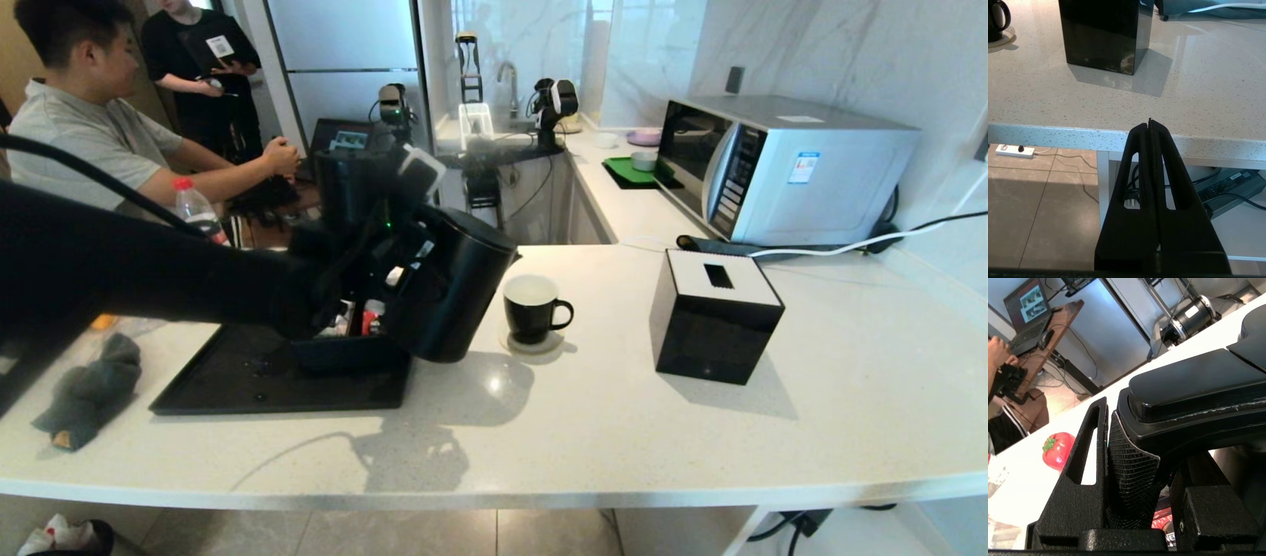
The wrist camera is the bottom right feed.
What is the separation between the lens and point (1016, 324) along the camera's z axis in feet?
4.644

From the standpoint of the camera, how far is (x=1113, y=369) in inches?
81.03

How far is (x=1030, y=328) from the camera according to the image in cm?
134.4

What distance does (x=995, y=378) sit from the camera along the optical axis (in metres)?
1.018

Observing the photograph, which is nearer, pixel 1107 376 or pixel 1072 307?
pixel 1072 307

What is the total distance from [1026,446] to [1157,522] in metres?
0.457

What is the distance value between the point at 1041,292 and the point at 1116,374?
3.127 feet

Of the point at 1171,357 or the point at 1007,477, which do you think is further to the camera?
the point at 1007,477

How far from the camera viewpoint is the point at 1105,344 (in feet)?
6.077

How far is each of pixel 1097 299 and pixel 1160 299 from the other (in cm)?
53.6

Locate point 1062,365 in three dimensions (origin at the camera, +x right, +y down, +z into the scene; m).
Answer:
(-0.378, -0.300, 1.445)

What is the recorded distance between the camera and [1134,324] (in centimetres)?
175.2

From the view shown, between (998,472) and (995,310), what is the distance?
4.288 feet

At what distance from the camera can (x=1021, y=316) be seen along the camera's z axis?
1377 millimetres

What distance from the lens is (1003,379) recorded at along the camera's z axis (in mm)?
1040

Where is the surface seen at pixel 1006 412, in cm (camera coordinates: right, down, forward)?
(-61.8, -2.3, 125.0)

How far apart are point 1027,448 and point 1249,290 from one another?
5.281 feet

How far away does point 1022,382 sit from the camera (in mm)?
1084

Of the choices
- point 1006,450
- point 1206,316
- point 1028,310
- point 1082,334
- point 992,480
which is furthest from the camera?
point 1082,334

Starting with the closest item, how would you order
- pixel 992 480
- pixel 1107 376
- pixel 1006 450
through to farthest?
pixel 992 480, pixel 1006 450, pixel 1107 376

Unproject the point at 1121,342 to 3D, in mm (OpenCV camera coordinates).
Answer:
(-44, -551, 1864)

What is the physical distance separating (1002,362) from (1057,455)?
0.672 meters

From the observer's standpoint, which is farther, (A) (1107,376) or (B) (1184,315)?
(A) (1107,376)
